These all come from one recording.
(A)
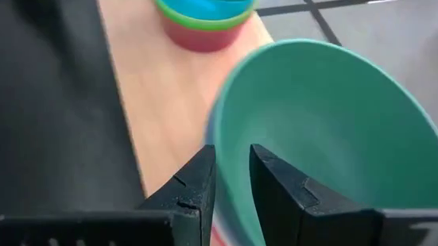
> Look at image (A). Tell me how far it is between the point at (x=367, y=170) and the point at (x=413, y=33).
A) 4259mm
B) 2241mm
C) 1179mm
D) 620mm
B
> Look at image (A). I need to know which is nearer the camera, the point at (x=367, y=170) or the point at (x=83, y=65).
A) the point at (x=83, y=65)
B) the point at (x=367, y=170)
B
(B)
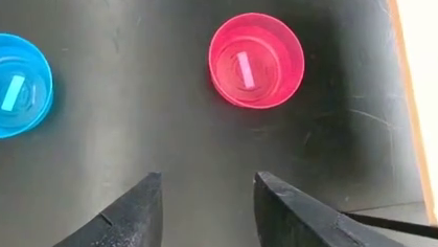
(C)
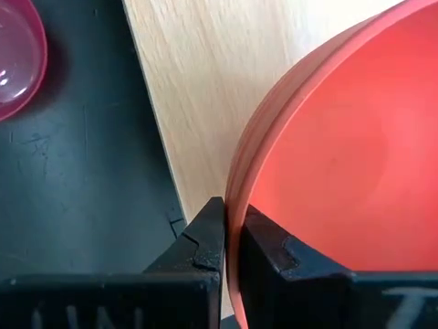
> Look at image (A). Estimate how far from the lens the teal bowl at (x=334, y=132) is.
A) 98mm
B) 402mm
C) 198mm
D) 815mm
C
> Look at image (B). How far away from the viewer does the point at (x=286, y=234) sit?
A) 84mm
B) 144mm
A
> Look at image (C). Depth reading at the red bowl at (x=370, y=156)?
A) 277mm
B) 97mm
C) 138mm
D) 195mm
C
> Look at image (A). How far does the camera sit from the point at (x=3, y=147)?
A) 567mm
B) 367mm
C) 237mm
B
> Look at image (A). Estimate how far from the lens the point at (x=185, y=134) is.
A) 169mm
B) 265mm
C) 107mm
B
